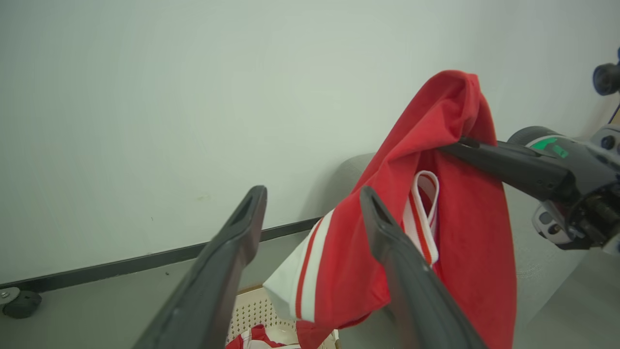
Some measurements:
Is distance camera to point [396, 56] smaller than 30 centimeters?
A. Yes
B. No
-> B. No
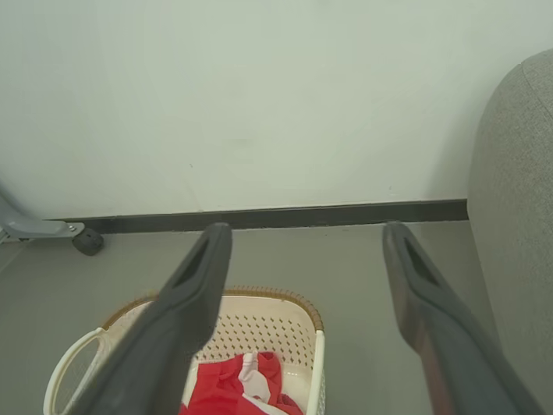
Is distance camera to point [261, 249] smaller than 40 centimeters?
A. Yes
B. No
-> B. No
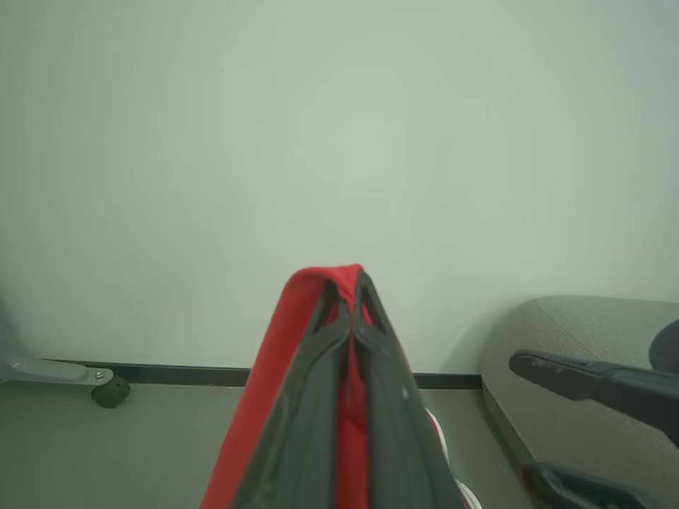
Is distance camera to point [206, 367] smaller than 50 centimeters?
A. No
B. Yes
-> A. No
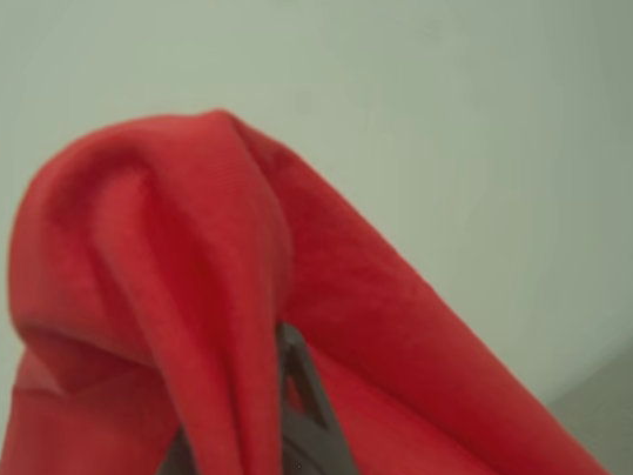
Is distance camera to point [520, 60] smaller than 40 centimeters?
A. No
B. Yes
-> A. No
